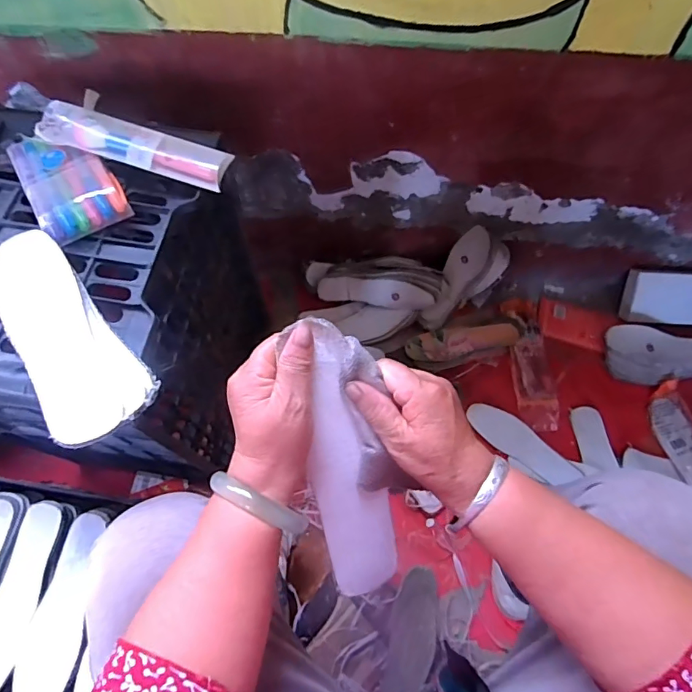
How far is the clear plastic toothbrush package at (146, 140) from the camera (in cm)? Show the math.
Opposite edges: (41, 117), (225, 172)
True size ≈ 20.0 cm
Size in pixels = √((225 − 41)² + (172 − 117)²) = 192 px
Focal length ≈ 470 px
Distance = focal length × true size ÷ size in pixels = 470 × 20.0 ÷ 192 = 49.0 cm
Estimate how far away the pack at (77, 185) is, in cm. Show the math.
Opposite edges: (28, 137), (74, 241)
True size ≈ 11.8 cm
Size in pixels = √((74 − 28)² + (241 − 137)²) = 114 px
Distance = focal length × true size ÷ size in pixels = 470 × 11.8 ÷ 114 = 48.6 cm
